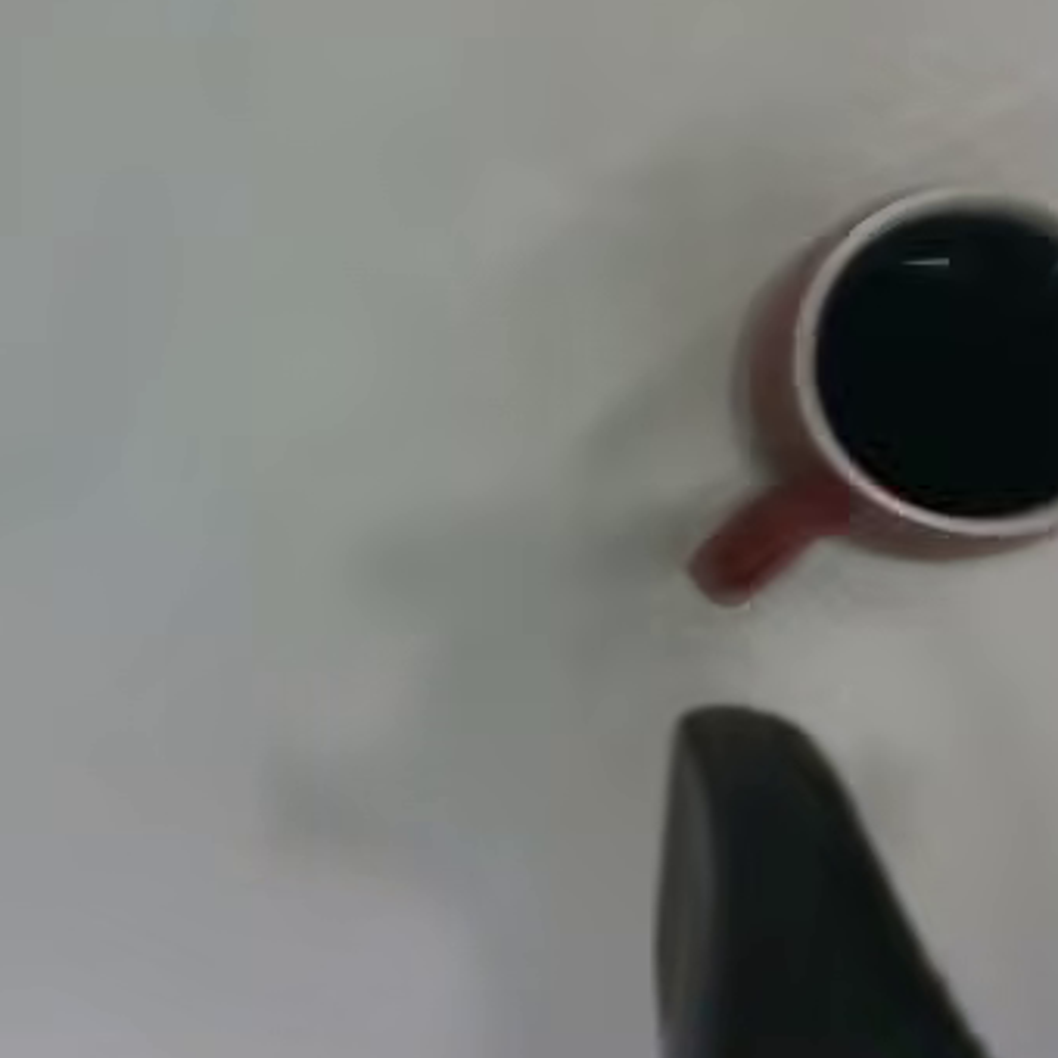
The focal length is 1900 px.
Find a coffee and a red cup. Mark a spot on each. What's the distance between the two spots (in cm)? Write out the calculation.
Coffee: at (975, 371), depth ≈ 48.3 cm
Red cup: at (823, 493), depth ≈ 45.4 cm
Offset in the image plane ≈ 5.5 cm
Depth offset = 48.3 - 45.4 = 2.9 cm
Distance = sqrt(offset in the image plane^2 + depth offset^2) = sqrt(5.5^2 + 2.9^2) = 6.2 cm
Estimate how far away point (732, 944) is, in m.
0.095
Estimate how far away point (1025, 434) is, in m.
0.465
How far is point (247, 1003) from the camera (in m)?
0.556
